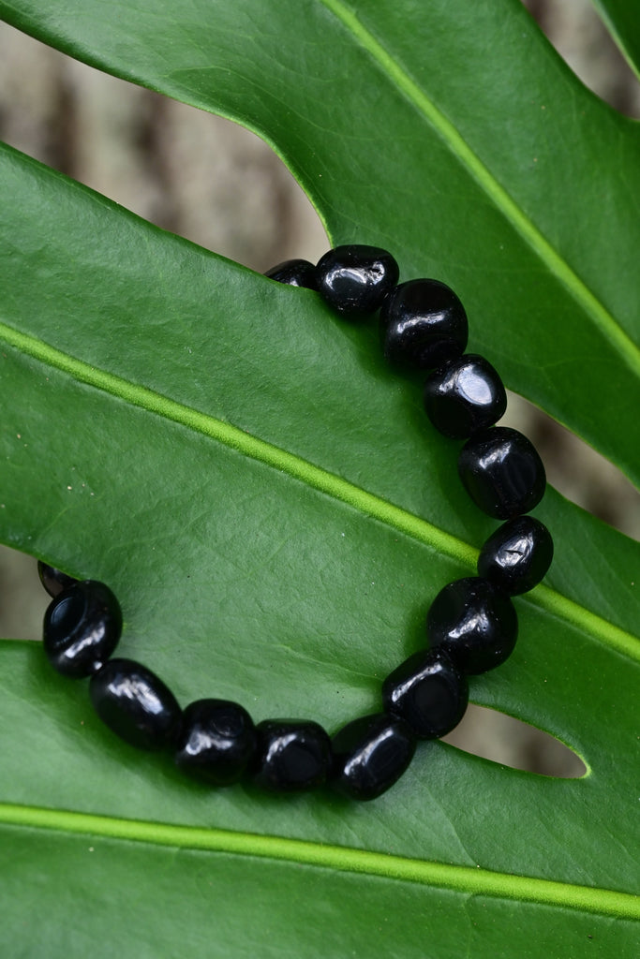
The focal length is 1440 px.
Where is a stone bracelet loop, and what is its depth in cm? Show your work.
Location: (453, 613)
Opposite edges: (207, 779), (491, 368)
Size in pixels = √((491 - 207)² + (779 - 368)²) = 500 px
Actual size ≈ 5.8 cm
Depth = focal length · actual size / size in pixels = 1440 · 5.8 / 500 = 16.7 cm
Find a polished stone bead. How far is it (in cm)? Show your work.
Location: (473, 625)
Opposite edges: (447, 586), (498, 665)
Size in pixels = √((498 - 447)² + (665 - 586)²) = 94 px
Actual size ≈ 1.1 cm
Depth = focal length · actual size / size in pixels = 1440 · 1.1 / 94 = 16.9 cm
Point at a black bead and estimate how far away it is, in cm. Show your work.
Location: (81, 628)
Opposite edges: (66, 675), (96, 581)
Size in pixels = √((96 - 66)² + (675 - 581)²) = 99 px
Actual size ≈ 1.1 cm
Depth = focal length · actual size / size in pixels = 1440 · 1.1 / 99 = 16.0 cm
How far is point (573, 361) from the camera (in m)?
0.188
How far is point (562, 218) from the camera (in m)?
0.187
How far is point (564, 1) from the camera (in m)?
0.249
